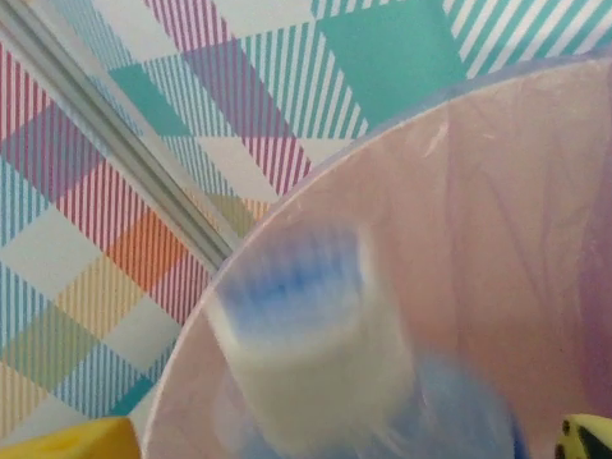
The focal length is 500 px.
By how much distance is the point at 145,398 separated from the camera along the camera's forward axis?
67.3cm

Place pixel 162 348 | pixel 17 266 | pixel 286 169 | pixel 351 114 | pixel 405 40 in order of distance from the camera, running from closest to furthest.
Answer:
pixel 405 40, pixel 351 114, pixel 286 169, pixel 17 266, pixel 162 348

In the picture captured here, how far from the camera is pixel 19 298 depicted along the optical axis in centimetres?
62.5

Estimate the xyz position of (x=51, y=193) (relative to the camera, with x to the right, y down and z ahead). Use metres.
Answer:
(-0.309, -0.043, 0.632)

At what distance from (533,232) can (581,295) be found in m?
0.049

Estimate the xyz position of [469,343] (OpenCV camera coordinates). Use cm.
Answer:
(10.9, 7.6, 32.4)

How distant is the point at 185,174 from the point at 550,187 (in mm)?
498

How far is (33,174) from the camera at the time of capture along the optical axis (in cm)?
61.7

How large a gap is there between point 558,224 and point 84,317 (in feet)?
2.022

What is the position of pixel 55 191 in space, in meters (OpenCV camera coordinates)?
(-0.305, -0.046, 0.634)

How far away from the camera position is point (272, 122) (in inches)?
16.41

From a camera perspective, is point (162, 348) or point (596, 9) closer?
point (596, 9)

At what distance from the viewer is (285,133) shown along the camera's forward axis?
417mm

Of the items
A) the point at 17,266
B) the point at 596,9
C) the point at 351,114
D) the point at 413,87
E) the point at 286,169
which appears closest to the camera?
the point at 596,9

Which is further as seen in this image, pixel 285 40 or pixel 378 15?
pixel 285 40

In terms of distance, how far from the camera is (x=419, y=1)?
9.61 inches

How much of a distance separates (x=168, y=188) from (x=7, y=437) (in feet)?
1.223

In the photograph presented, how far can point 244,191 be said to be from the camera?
0.567 m

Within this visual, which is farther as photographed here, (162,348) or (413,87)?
(162,348)

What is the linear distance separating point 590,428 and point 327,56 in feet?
0.916

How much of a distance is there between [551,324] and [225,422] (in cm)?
20.6

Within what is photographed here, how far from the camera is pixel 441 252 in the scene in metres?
0.287

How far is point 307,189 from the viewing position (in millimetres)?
264
